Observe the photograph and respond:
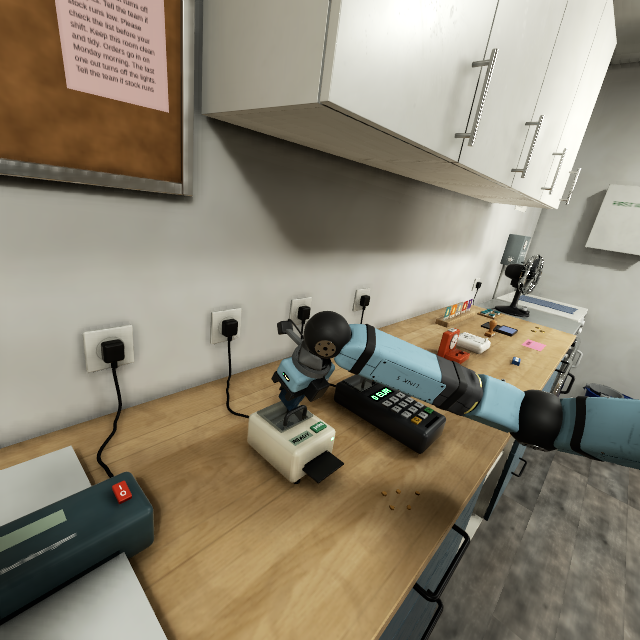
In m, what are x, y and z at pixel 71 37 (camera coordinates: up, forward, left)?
(0.398, 0.473, 0.350)

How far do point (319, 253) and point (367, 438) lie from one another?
0.551 m

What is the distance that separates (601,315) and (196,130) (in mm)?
3289

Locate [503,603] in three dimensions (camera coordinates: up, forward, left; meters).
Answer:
(-1.112, 1.316, -0.720)

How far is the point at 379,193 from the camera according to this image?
1.140 meters

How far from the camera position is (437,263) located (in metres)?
1.673

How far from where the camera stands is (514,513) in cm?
174.0

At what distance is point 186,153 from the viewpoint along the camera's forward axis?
62.8 cm

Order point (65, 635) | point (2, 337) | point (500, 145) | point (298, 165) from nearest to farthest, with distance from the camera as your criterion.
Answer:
point (65, 635) < point (2, 337) < point (298, 165) < point (500, 145)

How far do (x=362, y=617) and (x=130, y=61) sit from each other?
861 mm

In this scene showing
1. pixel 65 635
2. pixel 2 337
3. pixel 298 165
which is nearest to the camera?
pixel 65 635

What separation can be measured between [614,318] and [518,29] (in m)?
2.765

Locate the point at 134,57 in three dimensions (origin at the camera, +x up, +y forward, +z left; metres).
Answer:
(0.416, 0.531, 0.294)

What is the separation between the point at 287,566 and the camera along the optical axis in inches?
18.21

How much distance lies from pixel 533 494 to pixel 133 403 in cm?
212.9

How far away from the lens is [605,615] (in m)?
1.326

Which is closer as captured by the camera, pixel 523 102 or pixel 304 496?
pixel 304 496

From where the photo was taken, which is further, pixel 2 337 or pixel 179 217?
pixel 179 217

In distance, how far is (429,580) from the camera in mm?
697

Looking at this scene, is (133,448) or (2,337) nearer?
(2,337)

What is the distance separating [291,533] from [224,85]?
0.745 m

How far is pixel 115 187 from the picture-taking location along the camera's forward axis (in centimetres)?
56.6

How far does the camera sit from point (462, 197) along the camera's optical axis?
163.5 centimetres
